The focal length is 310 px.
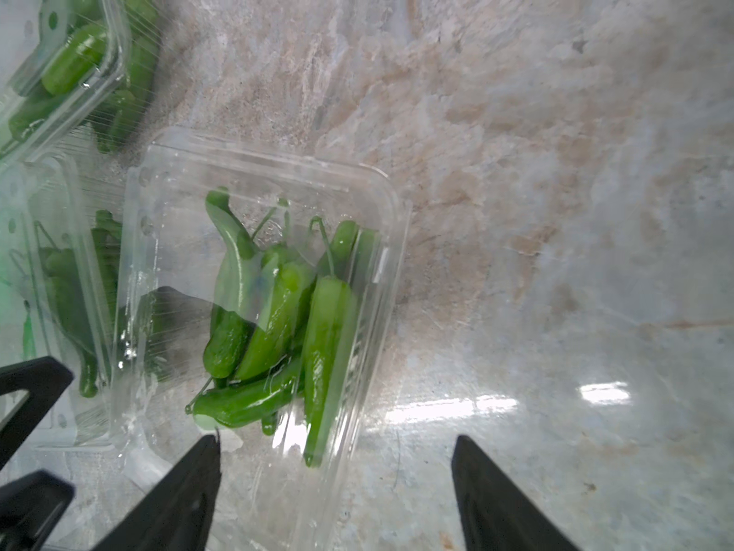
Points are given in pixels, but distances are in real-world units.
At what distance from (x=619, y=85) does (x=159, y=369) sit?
12.79 inches

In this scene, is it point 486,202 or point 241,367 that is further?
point 241,367

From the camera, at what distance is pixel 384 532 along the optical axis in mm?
182

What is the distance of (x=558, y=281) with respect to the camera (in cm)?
14.6

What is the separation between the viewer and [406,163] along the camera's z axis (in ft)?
0.54

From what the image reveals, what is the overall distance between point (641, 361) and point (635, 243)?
0.150ft

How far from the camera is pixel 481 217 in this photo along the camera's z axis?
15.4 centimetres

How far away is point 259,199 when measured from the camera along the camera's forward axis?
0.20 m

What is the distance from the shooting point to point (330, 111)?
0.17 m

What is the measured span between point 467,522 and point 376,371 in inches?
3.78

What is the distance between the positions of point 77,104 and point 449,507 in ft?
0.97

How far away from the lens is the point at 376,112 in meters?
0.17

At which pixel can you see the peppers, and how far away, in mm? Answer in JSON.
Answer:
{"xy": [282, 315], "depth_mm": 160}

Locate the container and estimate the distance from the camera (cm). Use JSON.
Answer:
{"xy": [263, 162], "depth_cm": 19.2}

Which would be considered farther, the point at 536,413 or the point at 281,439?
the point at 281,439

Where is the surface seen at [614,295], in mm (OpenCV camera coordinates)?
(104, 8, 140)

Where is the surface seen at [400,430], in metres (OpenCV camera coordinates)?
(0.018, 0.082, 0.178)

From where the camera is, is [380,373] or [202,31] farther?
[202,31]

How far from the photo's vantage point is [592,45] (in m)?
0.14
